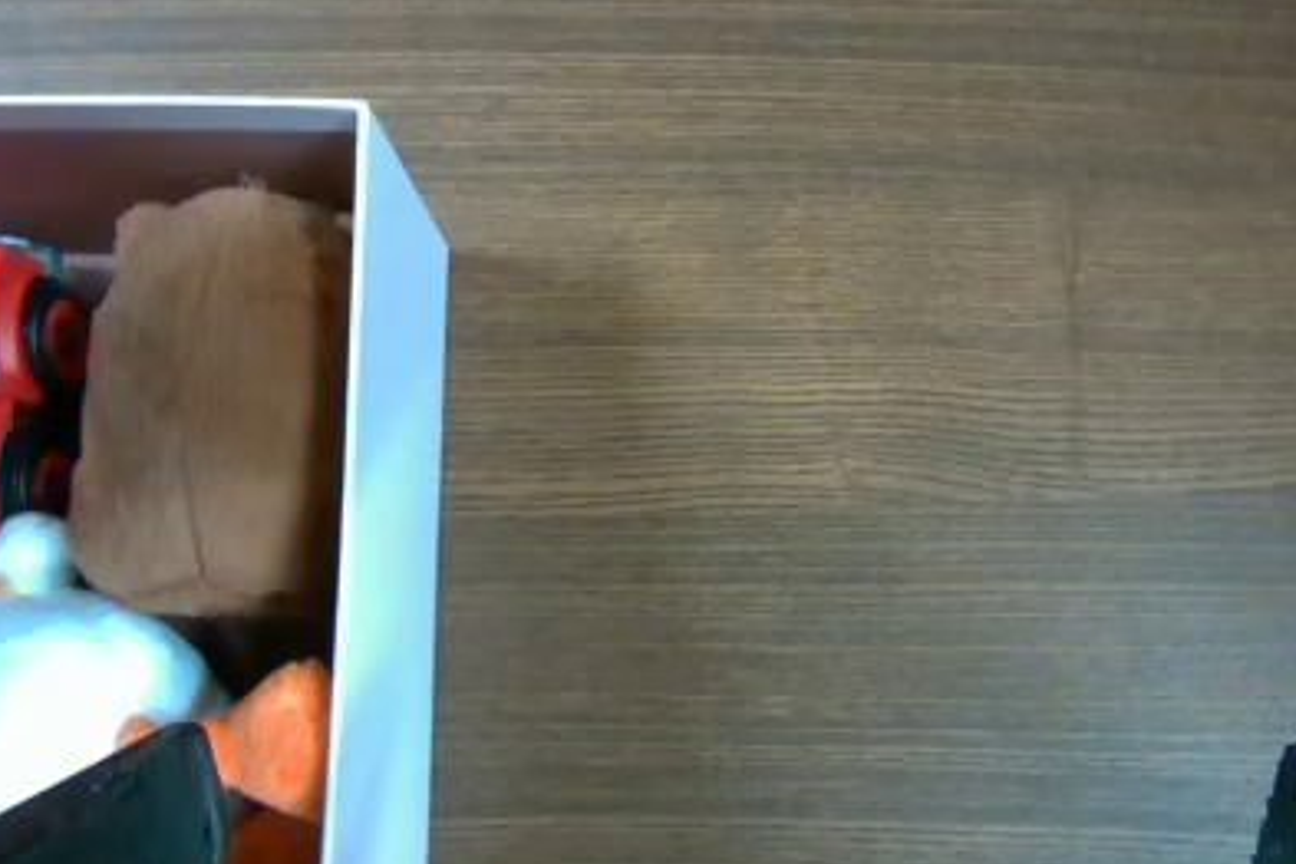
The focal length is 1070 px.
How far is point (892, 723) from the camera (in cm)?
30.5
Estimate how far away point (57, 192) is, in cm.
28.0
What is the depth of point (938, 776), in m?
0.303
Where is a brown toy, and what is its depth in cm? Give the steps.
Pixel: (202, 512)
Edges: (198, 615), (221, 190)
Size in pixels = √((221 − 198)² + (615 − 190)²) = 426 px
Real size ≈ 10.0 cm
Depth = focal length × real size / size in pixels = 1070 × 10.0 / 426 = 25.1 cm
